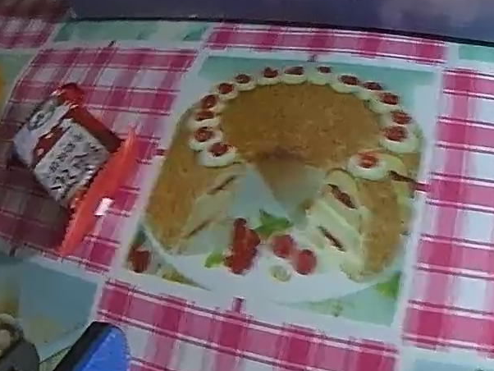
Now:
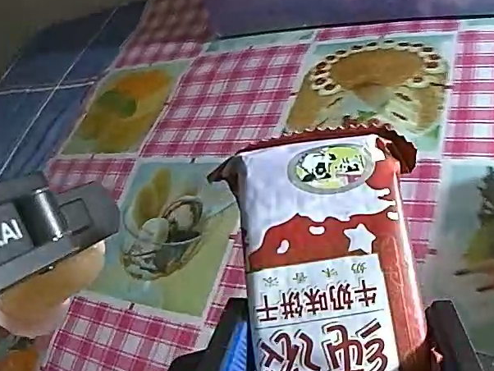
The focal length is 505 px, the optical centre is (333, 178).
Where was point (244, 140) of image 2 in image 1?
[81, 233]
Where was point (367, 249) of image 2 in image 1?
moved
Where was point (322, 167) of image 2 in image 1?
moved
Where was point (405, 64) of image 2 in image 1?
[349, 123]
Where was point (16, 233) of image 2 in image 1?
moved
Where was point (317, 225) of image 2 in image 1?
out of view
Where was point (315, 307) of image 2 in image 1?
out of view
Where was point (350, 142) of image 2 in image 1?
moved
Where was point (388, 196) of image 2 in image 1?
moved
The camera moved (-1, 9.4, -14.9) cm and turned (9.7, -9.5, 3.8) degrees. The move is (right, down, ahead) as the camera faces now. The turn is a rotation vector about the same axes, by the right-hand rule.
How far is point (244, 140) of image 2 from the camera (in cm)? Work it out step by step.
In image 1: (81, 233)
Lens distortion: too large to triangulate
Estimated depth ≈ 36.4 cm
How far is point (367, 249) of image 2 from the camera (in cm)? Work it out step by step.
In image 1: it moved, so can't triangulate
Estimated depth ≈ 11.2 cm
